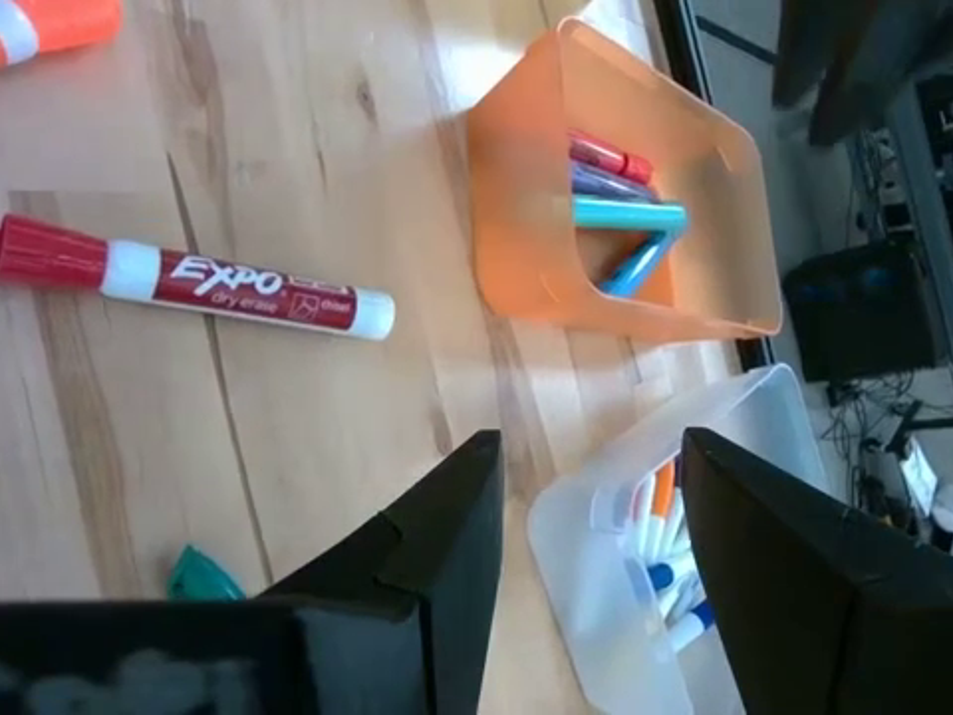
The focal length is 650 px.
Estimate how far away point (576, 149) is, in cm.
34.3
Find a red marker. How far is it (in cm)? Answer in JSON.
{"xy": [38, 255], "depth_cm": 16.7}
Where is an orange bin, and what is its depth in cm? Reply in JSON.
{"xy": [580, 88], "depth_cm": 31.8}
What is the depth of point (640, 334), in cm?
36.2
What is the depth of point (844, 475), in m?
2.62
